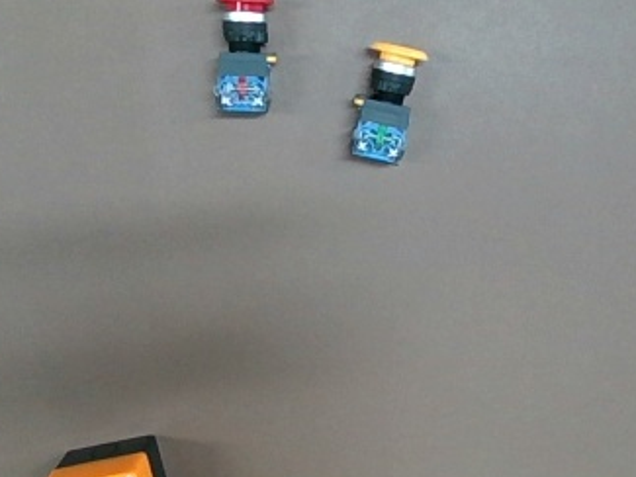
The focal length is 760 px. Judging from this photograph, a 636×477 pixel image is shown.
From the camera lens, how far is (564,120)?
53.1 cm

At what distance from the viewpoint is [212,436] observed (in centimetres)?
57.2

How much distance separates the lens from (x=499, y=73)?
0.53m

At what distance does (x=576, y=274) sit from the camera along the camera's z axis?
1.803 ft

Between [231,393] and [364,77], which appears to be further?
[231,393]

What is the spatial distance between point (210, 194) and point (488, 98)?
0.21 meters

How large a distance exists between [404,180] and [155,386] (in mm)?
239

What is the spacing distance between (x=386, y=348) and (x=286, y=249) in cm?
10.5

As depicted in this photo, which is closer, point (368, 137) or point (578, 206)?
point (368, 137)

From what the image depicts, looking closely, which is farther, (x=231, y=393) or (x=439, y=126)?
(x=231, y=393)

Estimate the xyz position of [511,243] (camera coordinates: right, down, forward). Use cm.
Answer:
(14.0, 0.4, 54.6)

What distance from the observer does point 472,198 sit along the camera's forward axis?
1.774 ft

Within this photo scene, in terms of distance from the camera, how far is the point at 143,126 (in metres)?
0.53

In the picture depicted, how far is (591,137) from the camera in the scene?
1.748ft

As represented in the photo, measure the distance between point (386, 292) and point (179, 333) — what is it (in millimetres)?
156

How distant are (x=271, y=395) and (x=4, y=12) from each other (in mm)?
331

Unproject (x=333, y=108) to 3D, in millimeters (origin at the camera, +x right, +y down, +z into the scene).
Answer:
(11, -91, 531)

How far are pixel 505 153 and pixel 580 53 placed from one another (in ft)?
0.28

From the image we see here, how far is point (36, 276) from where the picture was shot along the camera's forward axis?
0.55 metres

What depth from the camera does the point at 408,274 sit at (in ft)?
1.81

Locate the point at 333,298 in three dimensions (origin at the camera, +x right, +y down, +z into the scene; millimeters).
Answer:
(11, 44, 554)
